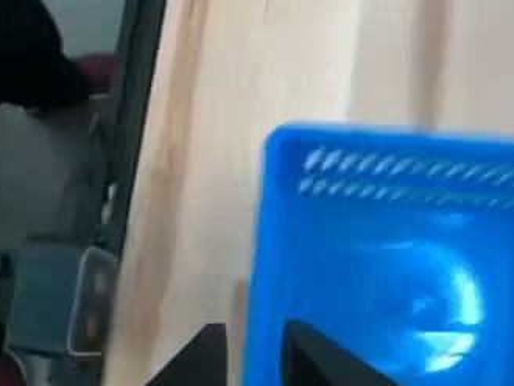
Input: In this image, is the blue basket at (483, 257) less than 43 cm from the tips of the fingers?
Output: Yes.
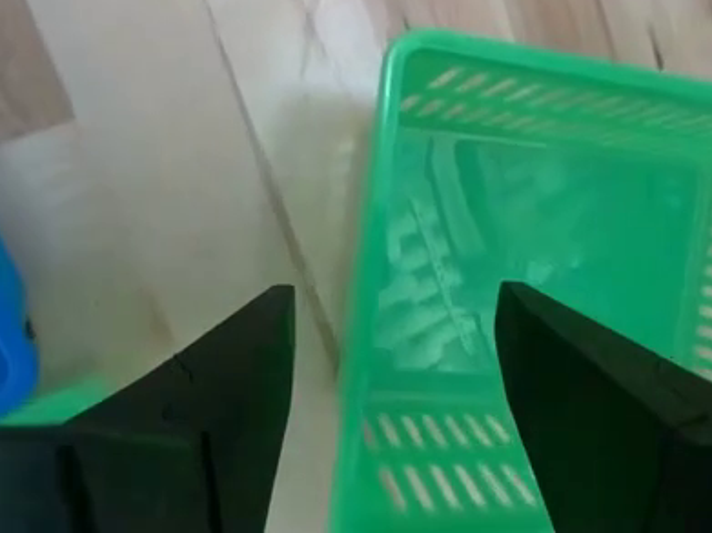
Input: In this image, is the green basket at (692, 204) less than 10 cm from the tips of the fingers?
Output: No.
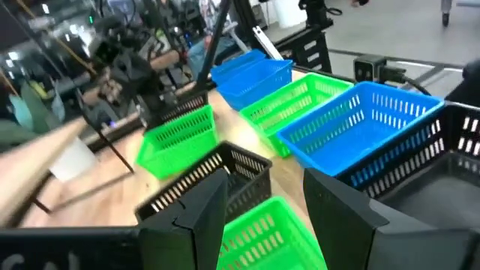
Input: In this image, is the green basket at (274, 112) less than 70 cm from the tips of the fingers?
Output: Yes.
